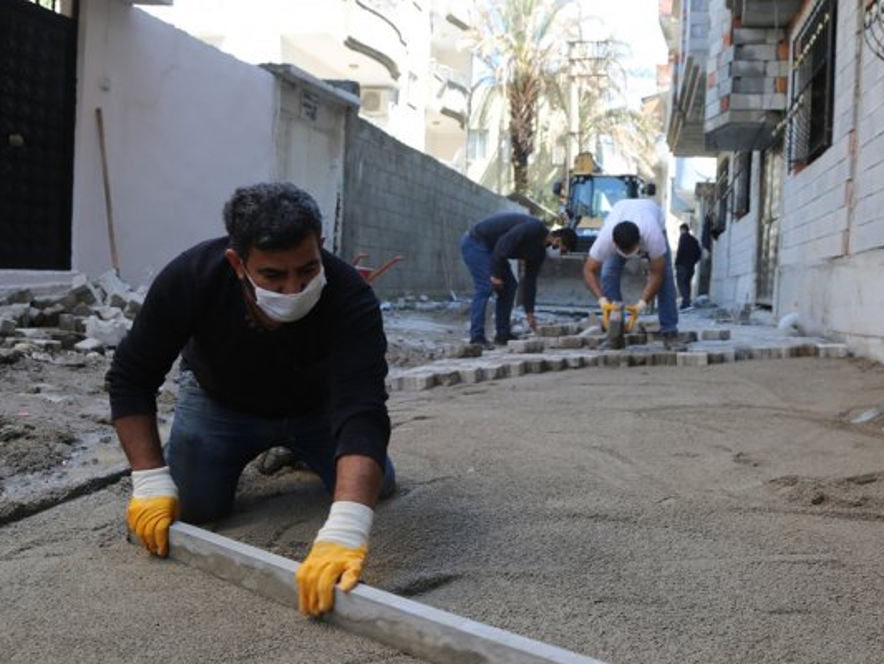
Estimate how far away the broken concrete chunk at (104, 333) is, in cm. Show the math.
Endpoints: (83, 322), (131, 325)
True size ≈ 32.4 cm
Size in pixels = √((131 − 83)² + (325 − 322)²) = 48 px
Focal length ≈ 820 px
Distance = focal length × true size / size in pixels = 820 × 32.4 / 48 = 553.5 cm
